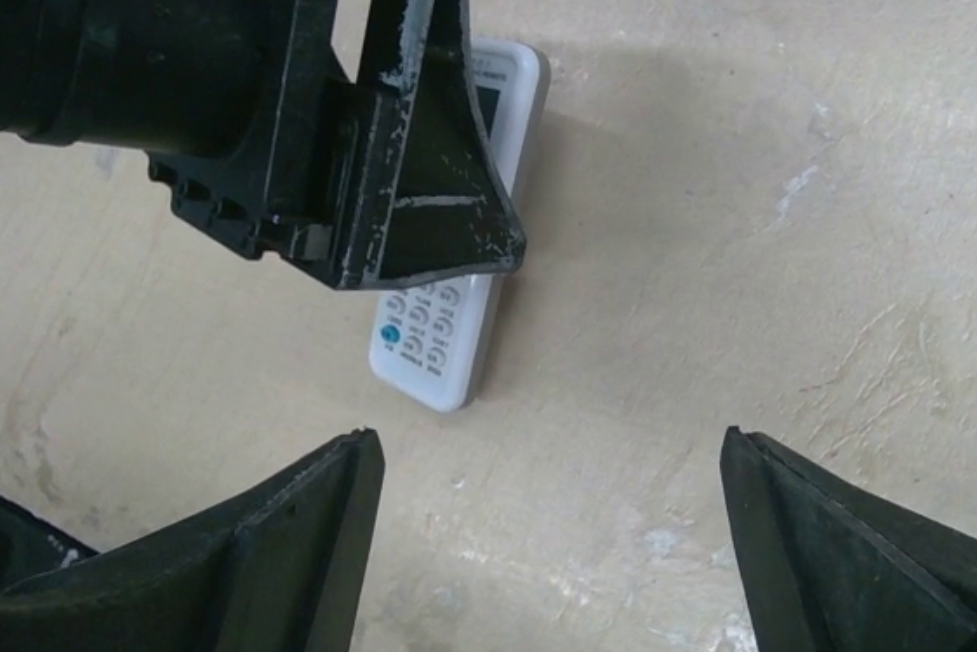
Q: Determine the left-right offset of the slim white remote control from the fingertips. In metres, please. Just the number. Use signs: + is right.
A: -0.045
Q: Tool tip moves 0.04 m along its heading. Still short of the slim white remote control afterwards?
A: yes
